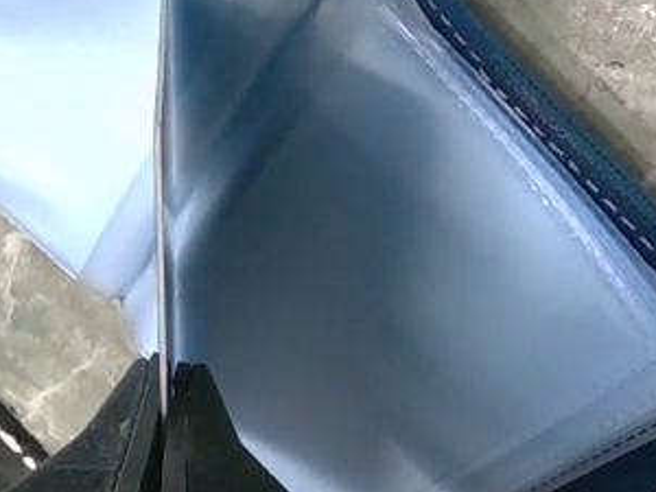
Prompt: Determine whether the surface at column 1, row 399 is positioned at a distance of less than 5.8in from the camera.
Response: no

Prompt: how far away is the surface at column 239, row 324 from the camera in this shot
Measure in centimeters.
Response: approx. 16.5cm

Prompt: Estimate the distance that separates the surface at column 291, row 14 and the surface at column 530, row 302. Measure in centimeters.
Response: approx. 5.1cm

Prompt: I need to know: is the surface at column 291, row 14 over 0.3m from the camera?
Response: no

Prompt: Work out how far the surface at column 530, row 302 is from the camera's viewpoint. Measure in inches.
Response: approx. 5.0in

